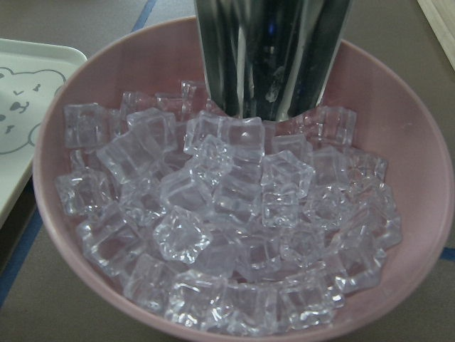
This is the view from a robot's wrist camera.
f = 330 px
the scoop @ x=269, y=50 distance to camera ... 0.17 meters.
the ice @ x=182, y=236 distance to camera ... 0.16 meters.
